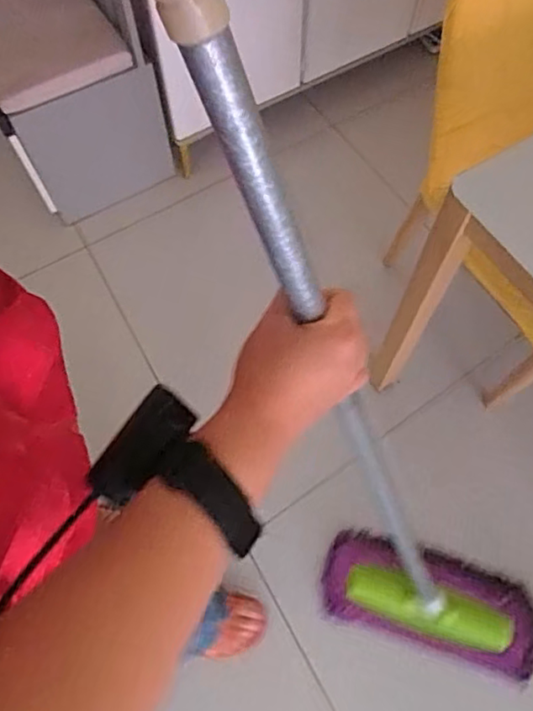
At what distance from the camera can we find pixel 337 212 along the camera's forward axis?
1.66 m

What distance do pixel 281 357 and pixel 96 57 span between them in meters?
0.99

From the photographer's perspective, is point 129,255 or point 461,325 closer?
point 461,325

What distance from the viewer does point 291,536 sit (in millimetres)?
1318

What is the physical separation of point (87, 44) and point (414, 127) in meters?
1.01

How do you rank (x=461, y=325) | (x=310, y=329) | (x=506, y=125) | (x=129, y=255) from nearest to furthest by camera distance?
(x=310, y=329) < (x=506, y=125) < (x=461, y=325) < (x=129, y=255)

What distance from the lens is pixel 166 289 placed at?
4.899 feet

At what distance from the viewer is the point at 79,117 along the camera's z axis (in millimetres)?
1208

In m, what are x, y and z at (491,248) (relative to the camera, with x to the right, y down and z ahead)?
(0.271, -0.136, 0.663)

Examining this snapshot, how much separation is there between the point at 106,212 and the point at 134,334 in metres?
0.32

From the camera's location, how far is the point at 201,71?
224 millimetres

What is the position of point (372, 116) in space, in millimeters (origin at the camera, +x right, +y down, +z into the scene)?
(330, -753, 1623)

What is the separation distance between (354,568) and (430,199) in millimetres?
713

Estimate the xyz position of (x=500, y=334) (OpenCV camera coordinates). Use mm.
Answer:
(524, -69, 1280)

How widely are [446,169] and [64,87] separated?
802 millimetres

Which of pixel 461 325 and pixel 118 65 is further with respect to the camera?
pixel 461 325

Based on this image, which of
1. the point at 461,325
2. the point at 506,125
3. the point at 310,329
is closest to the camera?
the point at 310,329

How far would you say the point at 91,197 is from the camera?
1.40 meters

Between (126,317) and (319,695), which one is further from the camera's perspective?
(126,317)

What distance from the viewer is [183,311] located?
148.9cm

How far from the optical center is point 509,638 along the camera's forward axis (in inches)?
46.77

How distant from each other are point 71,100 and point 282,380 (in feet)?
3.49

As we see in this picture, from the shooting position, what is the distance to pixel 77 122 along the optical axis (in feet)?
4.00
